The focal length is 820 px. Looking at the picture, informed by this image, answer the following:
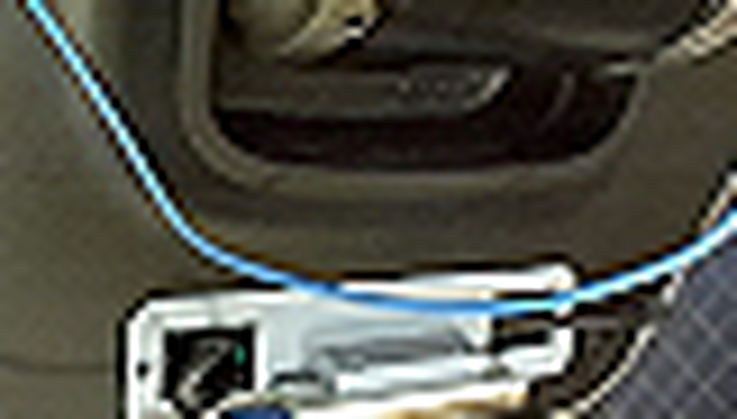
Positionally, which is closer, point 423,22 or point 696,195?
point 423,22

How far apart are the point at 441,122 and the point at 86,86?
0.553ft

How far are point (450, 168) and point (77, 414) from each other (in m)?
0.165

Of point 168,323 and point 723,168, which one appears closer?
point 168,323

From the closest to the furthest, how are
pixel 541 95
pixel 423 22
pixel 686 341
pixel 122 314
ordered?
pixel 423 22
pixel 122 314
pixel 541 95
pixel 686 341

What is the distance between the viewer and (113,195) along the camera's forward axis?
0.881 ft

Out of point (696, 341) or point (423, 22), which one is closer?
point (423, 22)

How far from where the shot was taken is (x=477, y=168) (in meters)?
0.323

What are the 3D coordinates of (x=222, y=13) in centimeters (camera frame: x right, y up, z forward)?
(-4.6, 6.2, 25.1)

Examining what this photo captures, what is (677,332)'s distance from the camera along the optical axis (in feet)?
3.430

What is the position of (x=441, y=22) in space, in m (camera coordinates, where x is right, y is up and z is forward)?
(0.020, 0.054, 0.241)

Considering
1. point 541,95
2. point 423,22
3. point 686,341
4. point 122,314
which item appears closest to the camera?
point 423,22

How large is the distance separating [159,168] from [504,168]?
13.6 centimetres

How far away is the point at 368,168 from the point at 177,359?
9.9cm

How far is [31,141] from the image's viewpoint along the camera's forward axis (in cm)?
24.9

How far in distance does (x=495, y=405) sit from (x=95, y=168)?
0.185m

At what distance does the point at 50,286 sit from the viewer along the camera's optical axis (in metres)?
0.264

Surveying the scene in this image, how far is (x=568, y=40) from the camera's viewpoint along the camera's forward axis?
27.3 cm

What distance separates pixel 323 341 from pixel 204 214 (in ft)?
0.256

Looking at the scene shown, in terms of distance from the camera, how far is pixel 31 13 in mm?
239

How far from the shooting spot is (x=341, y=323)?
12.94 inches

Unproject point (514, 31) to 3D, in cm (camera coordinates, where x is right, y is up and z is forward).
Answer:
(4.3, 5.5, 25.9)

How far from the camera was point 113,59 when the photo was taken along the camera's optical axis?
254 millimetres
